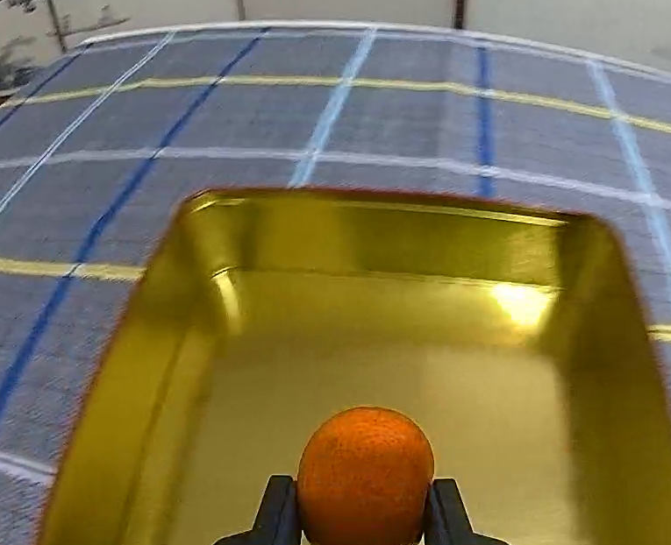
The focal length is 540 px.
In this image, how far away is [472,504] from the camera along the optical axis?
0.547ft

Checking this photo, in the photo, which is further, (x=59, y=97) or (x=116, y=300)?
(x=59, y=97)

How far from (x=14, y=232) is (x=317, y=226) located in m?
0.204

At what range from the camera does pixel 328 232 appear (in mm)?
226

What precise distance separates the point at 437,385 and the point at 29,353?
187 mm

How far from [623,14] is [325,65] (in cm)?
56.1

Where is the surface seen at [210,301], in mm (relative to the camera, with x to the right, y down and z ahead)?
(-54, 12, 232)

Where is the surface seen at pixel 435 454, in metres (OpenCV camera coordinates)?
(0.036, 0.064, 0.181)

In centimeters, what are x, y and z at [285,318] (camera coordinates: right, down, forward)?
(-2.1, 1.9, 22.8)

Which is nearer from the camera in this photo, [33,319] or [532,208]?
[532,208]

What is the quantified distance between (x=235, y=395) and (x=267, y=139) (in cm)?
19.0

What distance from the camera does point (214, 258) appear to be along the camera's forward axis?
23.4 centimetres

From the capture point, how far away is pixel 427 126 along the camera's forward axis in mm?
343

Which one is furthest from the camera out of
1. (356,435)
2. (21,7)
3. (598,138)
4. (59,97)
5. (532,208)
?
(21,7)

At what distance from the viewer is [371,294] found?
0.768 ft

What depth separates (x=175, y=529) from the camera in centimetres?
16.4

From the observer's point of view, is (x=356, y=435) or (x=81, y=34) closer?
(x=356, y=435)

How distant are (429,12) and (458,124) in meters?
0.554

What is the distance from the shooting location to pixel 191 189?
304 millimetres

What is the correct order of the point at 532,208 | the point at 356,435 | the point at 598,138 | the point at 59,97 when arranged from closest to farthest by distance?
1. the point at 356,435
2. the point at 532,208
3. the point at 598,138
4. the point at 59,97

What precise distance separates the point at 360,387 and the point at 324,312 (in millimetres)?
41

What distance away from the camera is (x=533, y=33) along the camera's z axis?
74.6 centimetres

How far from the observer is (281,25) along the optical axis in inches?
19.70
